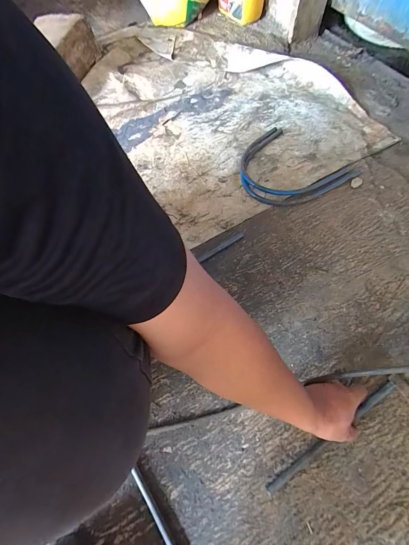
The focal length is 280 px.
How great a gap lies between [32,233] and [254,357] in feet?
0.720

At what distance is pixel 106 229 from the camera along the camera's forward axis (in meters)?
0.143

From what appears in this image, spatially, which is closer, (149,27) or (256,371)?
(256,371)

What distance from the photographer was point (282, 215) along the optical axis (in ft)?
2.132

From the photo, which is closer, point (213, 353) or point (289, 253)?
point (213, 353)

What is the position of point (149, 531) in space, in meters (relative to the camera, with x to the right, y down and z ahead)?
(-0.081, 0.380, 0.411)

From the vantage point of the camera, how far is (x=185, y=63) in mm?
891

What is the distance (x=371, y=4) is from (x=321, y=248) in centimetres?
77.2

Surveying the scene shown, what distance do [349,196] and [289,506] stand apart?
617 millimetres

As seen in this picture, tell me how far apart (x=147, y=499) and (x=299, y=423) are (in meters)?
0.263

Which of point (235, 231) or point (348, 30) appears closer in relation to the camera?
point (235, 231)

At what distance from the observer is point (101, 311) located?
0.554 feet

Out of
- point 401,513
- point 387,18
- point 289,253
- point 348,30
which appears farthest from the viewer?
point 348,30

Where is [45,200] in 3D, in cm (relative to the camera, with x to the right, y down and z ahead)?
(-6.6, -3.0, 11.6)

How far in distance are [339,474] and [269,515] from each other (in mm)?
123

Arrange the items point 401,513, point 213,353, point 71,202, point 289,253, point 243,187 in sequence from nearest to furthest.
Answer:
point 71,202 → point 213,353 → point 401,513 → point 289,253 → point 243,187

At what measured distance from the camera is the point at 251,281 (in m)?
0.585

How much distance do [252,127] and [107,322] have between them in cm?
76.9

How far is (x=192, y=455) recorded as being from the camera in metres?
0.452

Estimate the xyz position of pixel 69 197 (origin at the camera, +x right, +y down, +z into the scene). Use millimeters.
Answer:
(-60, -33, 124)

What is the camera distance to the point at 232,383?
28.5cm

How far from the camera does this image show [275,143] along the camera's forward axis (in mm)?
746

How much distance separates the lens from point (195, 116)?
82.0 cm
